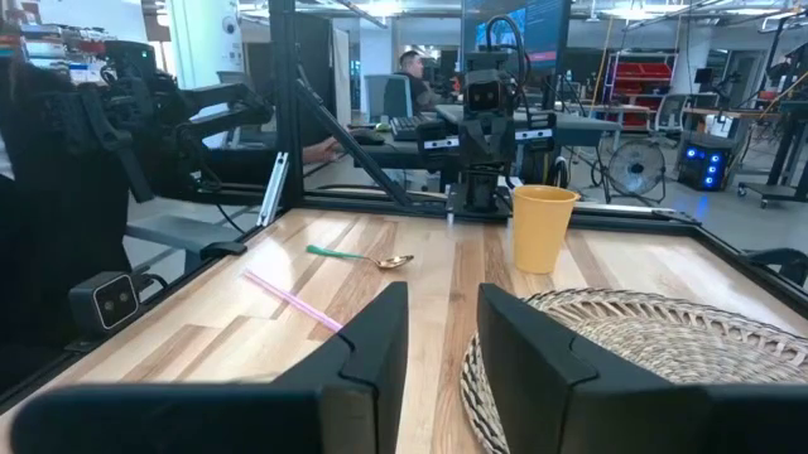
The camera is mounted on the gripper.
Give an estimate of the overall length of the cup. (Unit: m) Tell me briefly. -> Roughly 0.12 metres.
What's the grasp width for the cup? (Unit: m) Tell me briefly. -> That'd be about 0.07 metres.
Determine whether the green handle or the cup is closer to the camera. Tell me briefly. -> The closer one is the cup.
